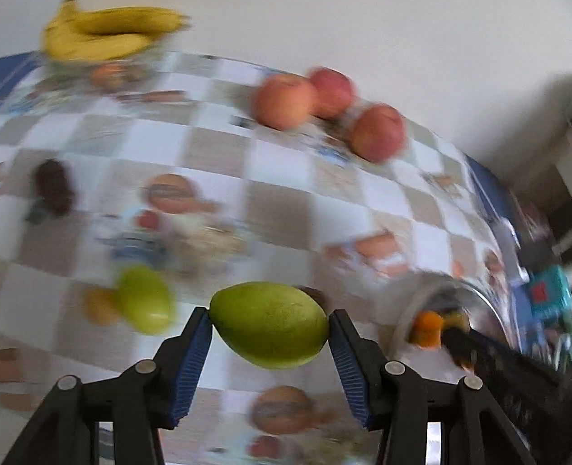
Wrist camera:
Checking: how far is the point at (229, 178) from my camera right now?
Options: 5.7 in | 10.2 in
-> 10.2 in
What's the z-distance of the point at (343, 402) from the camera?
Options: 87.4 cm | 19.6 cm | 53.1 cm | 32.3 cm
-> 19.6 cm
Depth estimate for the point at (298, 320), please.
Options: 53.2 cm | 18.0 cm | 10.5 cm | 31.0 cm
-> 10.5 cm
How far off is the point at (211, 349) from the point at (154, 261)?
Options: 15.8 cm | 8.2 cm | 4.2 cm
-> 8.2 cm
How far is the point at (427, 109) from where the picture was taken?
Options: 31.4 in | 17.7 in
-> 17.7 in
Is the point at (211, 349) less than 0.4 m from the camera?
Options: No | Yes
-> Yes
